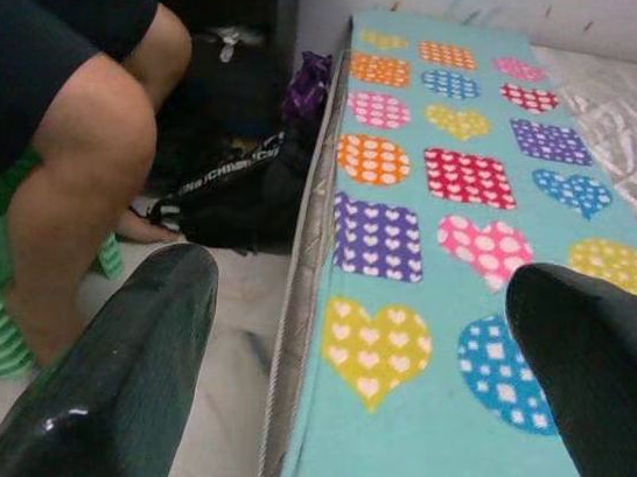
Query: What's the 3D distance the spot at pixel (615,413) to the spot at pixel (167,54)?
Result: Around 89.9 centimeters.
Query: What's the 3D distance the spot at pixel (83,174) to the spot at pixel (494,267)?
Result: Around 49.0 centimeters.
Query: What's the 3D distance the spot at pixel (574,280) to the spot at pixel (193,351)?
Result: Around 7.0 centimeters.
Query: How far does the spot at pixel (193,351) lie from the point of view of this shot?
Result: Around 8.7 centimeters.
